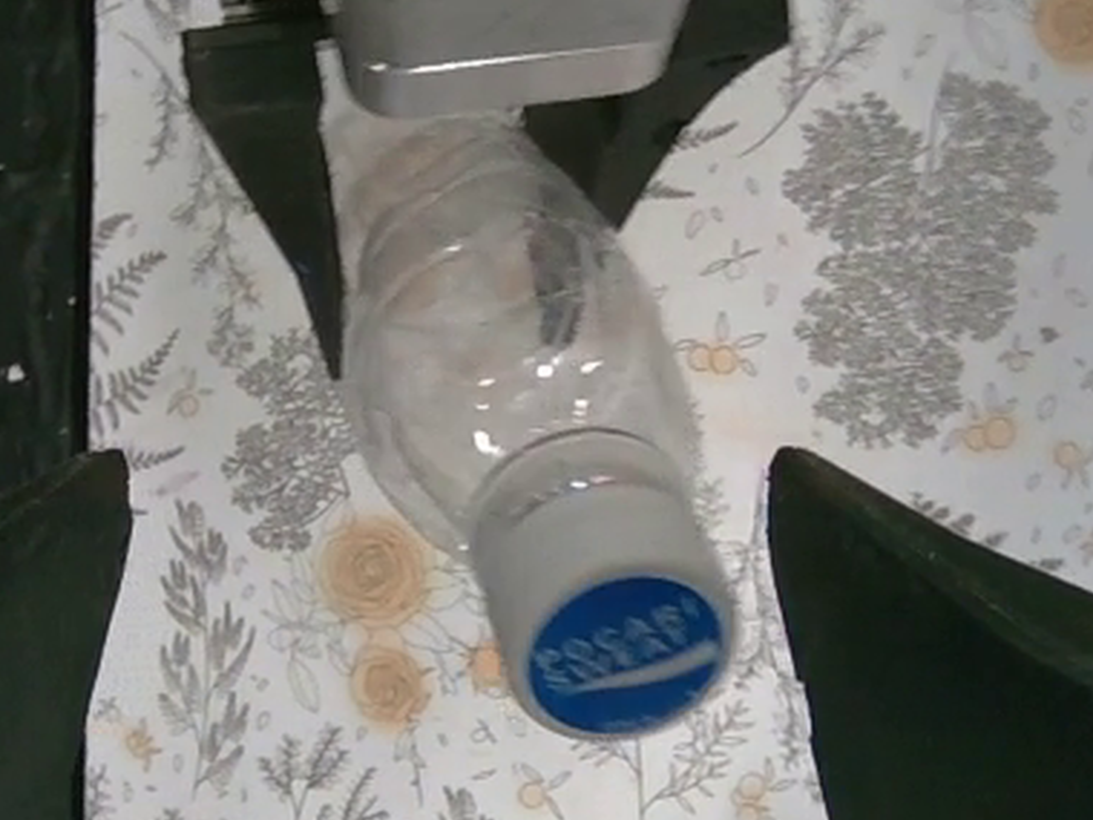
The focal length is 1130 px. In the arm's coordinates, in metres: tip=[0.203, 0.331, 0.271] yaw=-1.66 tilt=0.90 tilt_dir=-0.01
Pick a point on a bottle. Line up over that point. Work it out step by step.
Bottle: at (516, 384)
Spot straight below the gripper: (458, 465)
Error right in the picture ≈ 0.009 m
Error up in the picture ≈ 0.012 m
Picture right, in the arm's axes = (cos(yaw), sin(yaw)) = (cos(-1.66), sin(-1.66)) = (-0.089, -0.996)
Picture up, in the arm's axes = (-sin(yaw), cos(yaw)) = (0.996, -0.089)
Move = error right × picture right + error up × picture up = 0.009 × (-0.089, -0.996) + 0.012 × (0.996, -0.089) = (0.011, -0.010) m
Goal = tip + move = (0.203, 0.331) + (0.011, -0.010) = (0.214, 0.321) m
Distance to move = √(0.011² + (-0.010)²) = 0.015 m
Lined up before the move (within 0.02 m)? 0.015 < 0.02, so yes
